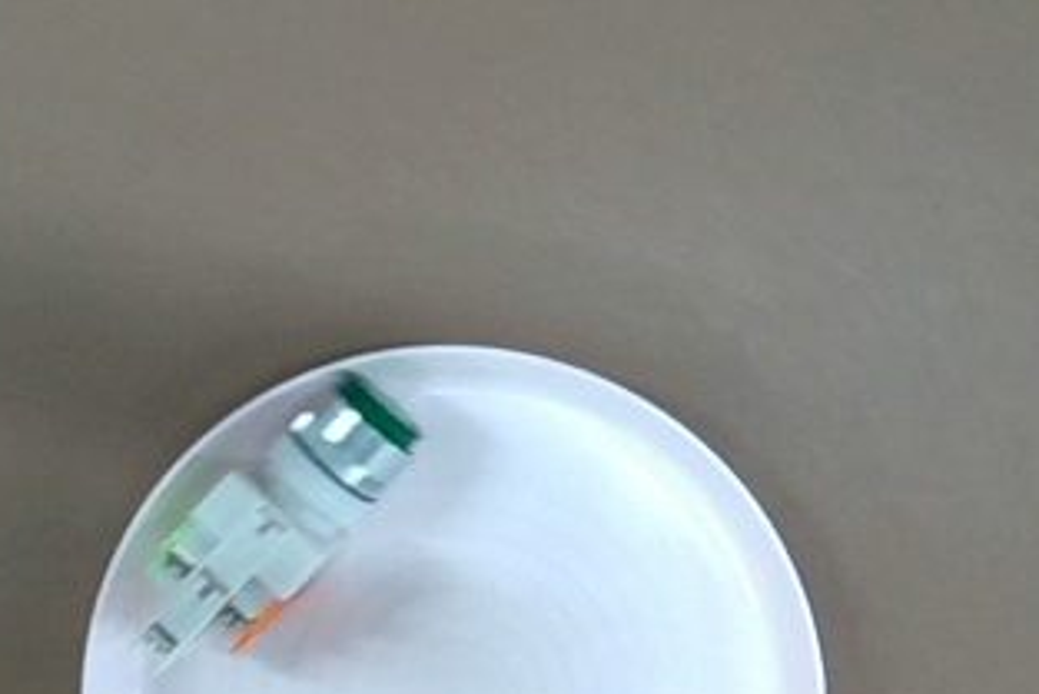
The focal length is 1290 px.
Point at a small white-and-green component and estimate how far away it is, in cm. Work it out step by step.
Location: (257, 536)
Opposite edges: (154, 650), (386, 395)
Span in pixels = sqrt((386 - 154)^2 + (650 - 395)^2) = 345 px
Actual span: about 8.4 cm
Depth = focal length * actual span / span in pixels = 1290 * 8.4 / 345 = 31.4 cm
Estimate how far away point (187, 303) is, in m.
0.335
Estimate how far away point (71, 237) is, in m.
0.334
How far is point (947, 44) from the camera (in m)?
0.330
